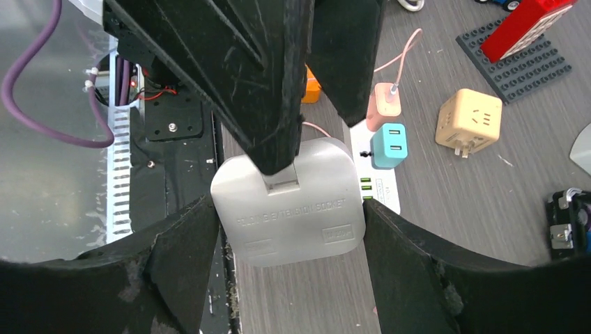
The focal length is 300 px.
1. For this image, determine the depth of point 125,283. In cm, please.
6.7 cm.
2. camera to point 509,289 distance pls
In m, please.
0.048 m.
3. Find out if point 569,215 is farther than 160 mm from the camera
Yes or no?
Yes.
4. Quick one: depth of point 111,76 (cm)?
40.3 cm.
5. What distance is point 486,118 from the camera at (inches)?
14.1 in.
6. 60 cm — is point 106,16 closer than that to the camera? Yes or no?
Yes.
